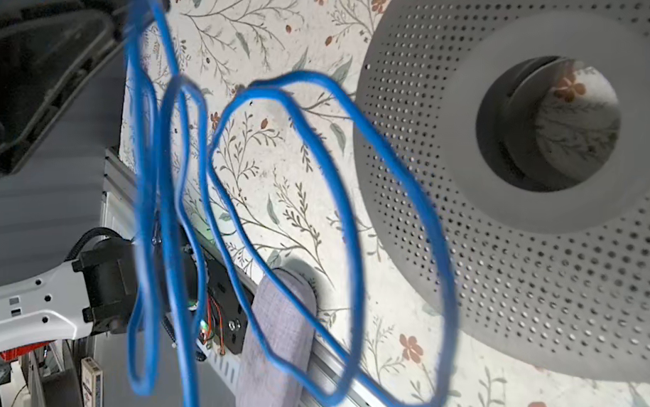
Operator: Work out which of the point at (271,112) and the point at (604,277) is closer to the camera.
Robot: the point at (604,277)
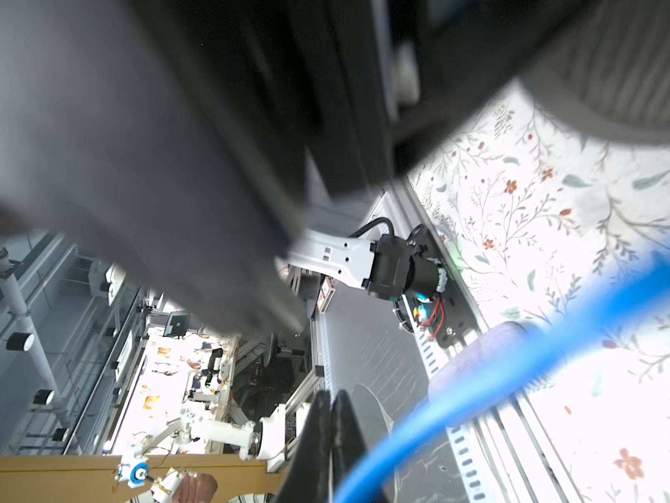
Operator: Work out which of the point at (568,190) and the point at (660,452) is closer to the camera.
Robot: the point at (660,452)
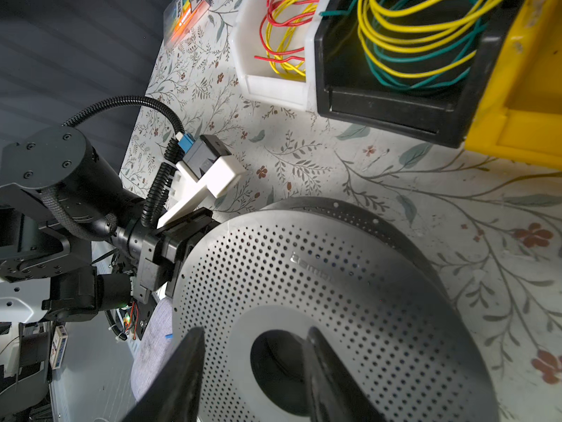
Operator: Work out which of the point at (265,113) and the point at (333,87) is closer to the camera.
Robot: the point at (333,87)
